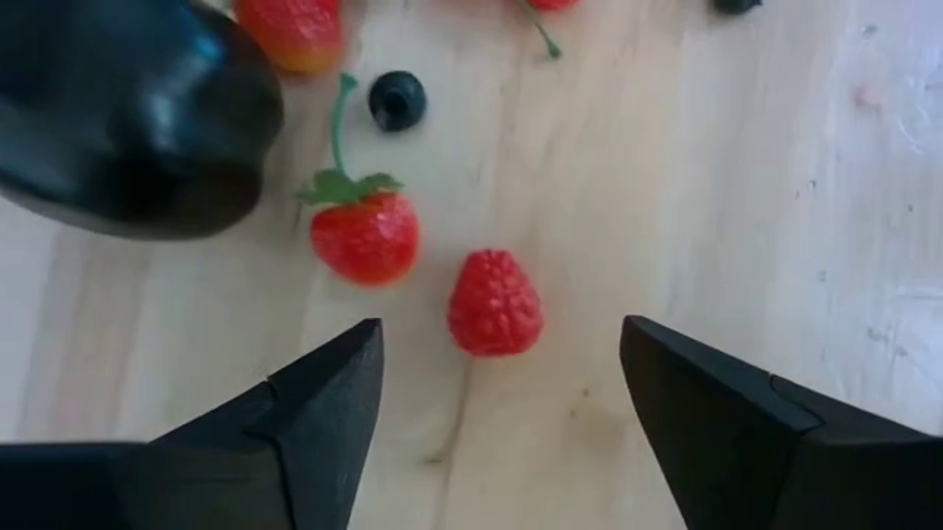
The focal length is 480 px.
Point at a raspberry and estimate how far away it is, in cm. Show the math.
Position in the image: (494, 301)
Edges: (495, 251), (495, 357)
Size in the image = 357 − 251 = 106 px
Physical size ≈ 2.6 cm
Depth = focal length × physical size ÷ size in the image = 480 × 2.6 ÷ 106 = 11.8 cm
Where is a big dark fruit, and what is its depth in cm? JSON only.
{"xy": [134, 109], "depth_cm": 8.7}
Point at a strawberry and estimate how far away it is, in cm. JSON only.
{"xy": [364, 233], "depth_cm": 11.6}
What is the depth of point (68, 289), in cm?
12.6
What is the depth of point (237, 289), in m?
0.128
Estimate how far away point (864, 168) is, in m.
0.135
